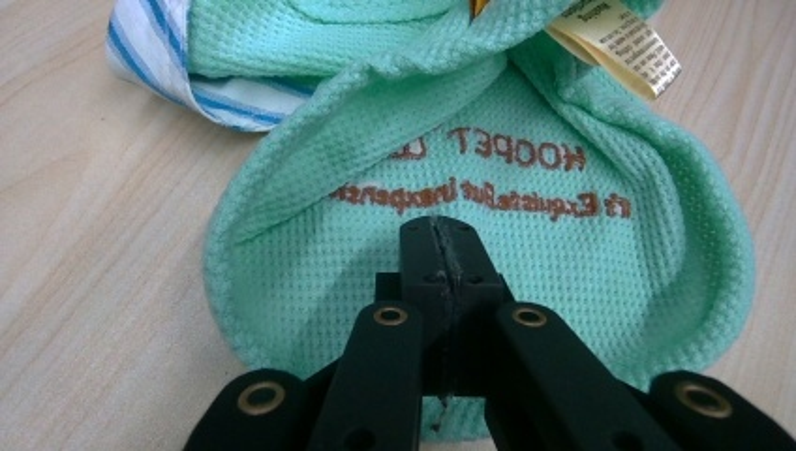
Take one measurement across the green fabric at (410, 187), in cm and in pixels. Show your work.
Physical size ≈ 12.5 cm
Endpoints: (234, 181), (733, 198)
Apparent size = sqrt((733 - 234)^2 + (198 - 181)^2) = 499 px
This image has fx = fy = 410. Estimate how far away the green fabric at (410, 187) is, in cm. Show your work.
Distance = focal length * physical size / apparent size = 410 * 12.5 / 499 = 10.3 cm
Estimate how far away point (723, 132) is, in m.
0.142
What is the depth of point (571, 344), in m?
0.063
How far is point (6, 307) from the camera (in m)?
0.100
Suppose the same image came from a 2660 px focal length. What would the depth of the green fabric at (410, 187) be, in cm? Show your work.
Distance = focal length * physical size / apparent size = 2660 * 12.5 / 499 = 66.6 cm
